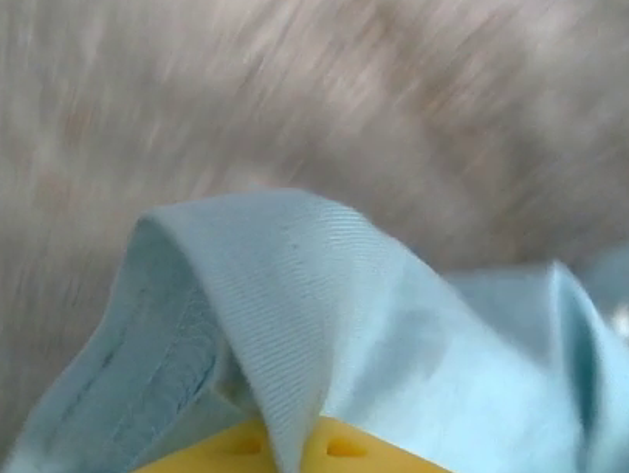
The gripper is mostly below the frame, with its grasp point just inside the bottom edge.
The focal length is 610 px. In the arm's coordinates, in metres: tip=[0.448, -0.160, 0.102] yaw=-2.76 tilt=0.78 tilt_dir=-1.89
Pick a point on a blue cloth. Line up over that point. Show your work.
Blue cloth: pixel (292, 317)
Where the gripper would land: (124, 386)
Error right in the image ~ -0.002 m
Error up in the image ~ 0.021 m
Image right, in the arm's axes = (cos(yaw), sin(yaw)) = (cos(-2.76), sin(-2.76)) = (-0.928, -0.372)
Image up, in the arm's axes = (-sin(yaw), cos(yaw)) = (0.372, -0.928)
Move = error right * image right + error up * image up = -0.002 * (-0.928, -0.372) + 0.021 * (0.372, -0.928) = (0.010, -0.019) m
Goal = tip + move = (0.448, -0.160) + (0.010, -0.019) = (0.458, -0.179) m
Distance to move = sqrt(0.010**2 + (-0.019)**2) = 0.021 m
Already lined up (within 0.02 m)? 0.021 >= 0.02, so no
